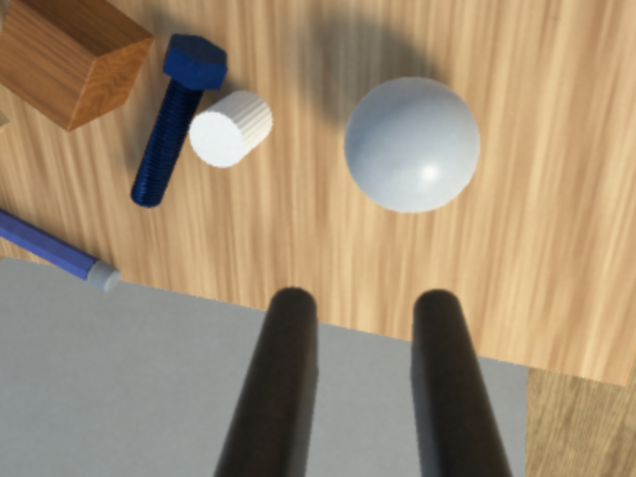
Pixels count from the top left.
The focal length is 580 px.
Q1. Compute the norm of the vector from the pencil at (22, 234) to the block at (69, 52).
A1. 11.2 cm

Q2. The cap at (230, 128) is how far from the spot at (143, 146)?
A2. 6.0 cm

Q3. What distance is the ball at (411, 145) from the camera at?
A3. 14.9 cm

